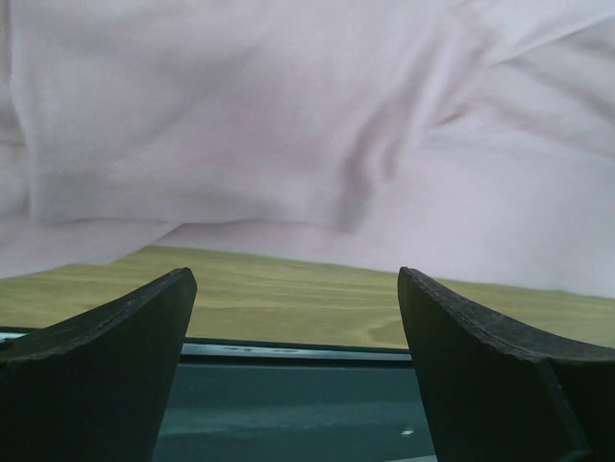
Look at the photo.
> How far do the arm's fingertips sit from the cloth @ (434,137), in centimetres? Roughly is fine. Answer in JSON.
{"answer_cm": 13}
